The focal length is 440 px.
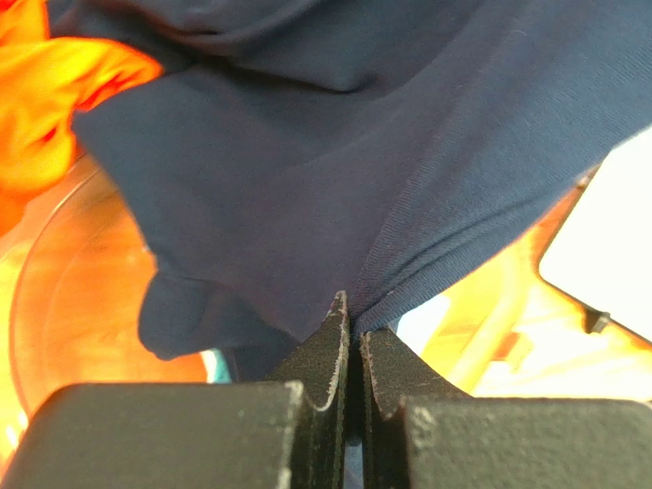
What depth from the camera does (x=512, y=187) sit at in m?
0.122

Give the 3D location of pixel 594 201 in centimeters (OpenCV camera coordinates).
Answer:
(31.8, -5.1, 49.6)

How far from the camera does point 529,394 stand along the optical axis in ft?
1.698

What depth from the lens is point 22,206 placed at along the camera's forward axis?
0.998ft

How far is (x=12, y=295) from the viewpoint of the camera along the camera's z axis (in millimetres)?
302

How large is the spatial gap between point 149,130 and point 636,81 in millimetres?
302

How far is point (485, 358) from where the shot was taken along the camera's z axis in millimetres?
488

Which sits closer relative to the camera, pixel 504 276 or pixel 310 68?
pixel 310 68

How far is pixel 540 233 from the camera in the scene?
53.2 centimetres

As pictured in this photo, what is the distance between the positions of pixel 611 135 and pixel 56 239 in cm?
42.8

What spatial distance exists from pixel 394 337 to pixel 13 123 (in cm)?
37.2

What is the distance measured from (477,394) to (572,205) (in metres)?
0.249

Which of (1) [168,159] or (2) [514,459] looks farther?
(1) [168,159]

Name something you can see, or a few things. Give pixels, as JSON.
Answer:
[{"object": "navy shirt", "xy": [327, 153]}]

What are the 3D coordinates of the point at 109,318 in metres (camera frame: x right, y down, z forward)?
(-0.187, 0.064, 0.396)

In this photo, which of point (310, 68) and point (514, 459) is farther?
point (310, 68)

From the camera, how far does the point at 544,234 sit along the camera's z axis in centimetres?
52.7

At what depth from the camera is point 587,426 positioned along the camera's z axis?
0.101 ft
